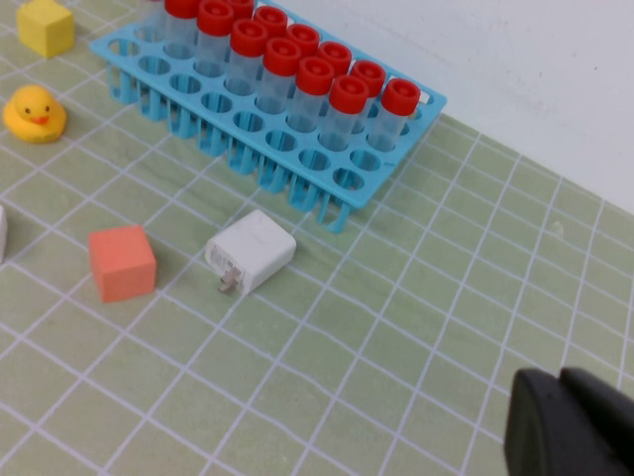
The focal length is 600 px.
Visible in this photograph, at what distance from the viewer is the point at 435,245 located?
523 mm

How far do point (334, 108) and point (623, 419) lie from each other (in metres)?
0.40

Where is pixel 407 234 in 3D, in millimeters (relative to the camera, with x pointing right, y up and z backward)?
(86, 9, -523)

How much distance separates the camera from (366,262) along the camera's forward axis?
0.49 meters

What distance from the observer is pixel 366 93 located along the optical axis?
1.500 feet

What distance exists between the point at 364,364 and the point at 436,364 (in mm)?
58

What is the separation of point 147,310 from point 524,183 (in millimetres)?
397

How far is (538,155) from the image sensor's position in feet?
2.07

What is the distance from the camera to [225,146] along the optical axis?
20.65 inches

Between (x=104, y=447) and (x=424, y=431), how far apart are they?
206 millimetres

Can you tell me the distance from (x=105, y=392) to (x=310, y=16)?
0.46 meters

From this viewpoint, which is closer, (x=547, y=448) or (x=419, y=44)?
(x=547, y=448)

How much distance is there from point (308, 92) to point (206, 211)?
124 millimetres

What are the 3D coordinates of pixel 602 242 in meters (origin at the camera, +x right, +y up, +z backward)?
(0.283, 0.002, -0.583)

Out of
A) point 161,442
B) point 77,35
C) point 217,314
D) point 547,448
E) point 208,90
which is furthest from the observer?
point 77,35

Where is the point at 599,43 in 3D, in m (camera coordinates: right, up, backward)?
(0.261, 0.182, -0.542)

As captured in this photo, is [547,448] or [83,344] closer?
[547,448]

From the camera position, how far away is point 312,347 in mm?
428

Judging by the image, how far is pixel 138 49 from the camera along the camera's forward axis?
513 mm

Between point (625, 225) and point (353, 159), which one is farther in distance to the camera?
point (625, 225)

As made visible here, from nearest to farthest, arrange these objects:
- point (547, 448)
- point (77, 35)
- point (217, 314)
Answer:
1. point (547, 448)
2. point (217, 314)
3. point (77, 35)

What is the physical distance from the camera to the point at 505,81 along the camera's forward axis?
0.60 meters

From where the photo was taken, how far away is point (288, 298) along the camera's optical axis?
449 millimetres
